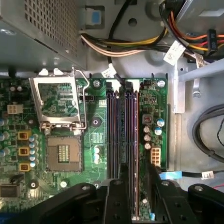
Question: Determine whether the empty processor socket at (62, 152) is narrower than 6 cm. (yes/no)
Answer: Yes.

